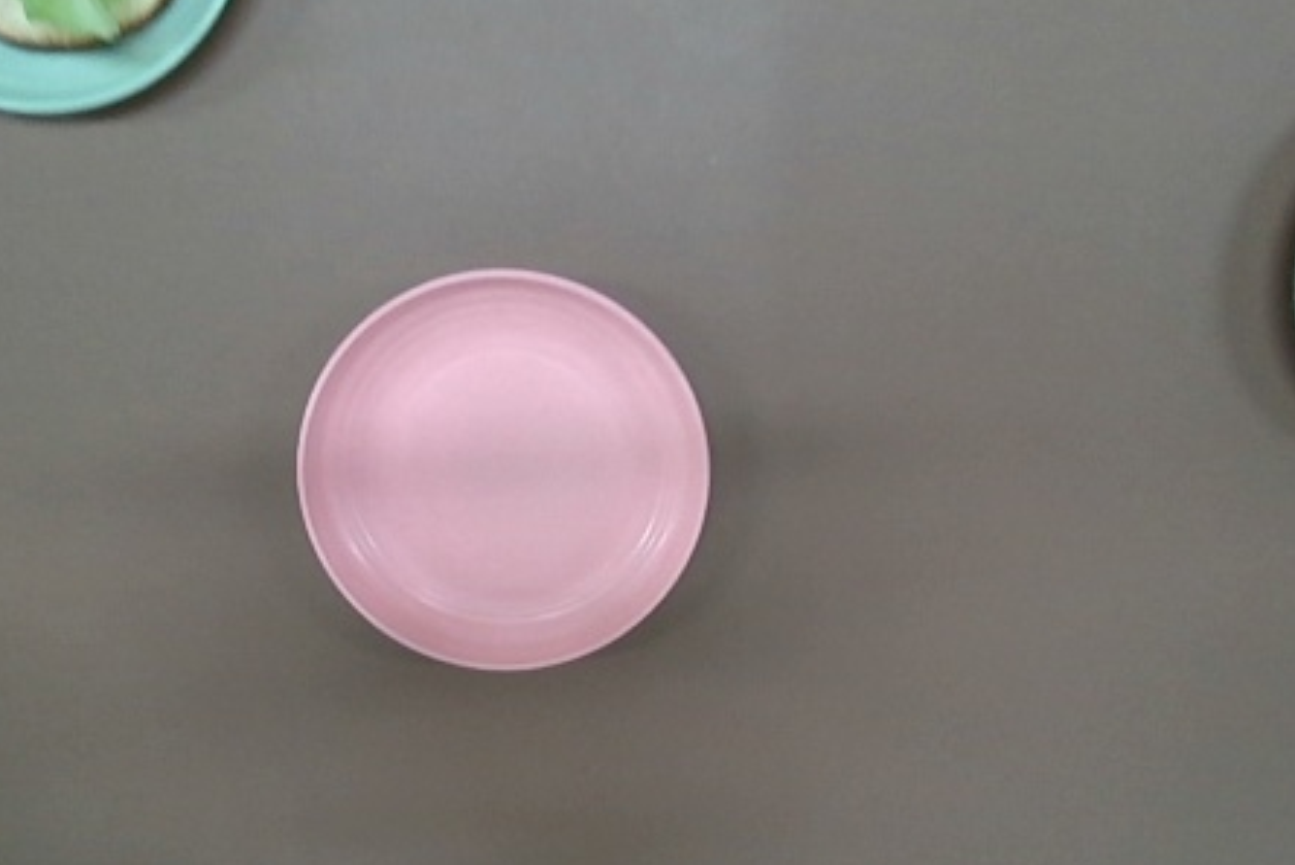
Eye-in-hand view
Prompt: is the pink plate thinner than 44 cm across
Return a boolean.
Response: true

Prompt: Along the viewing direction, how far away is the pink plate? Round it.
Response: Its depth is about 57 cm.

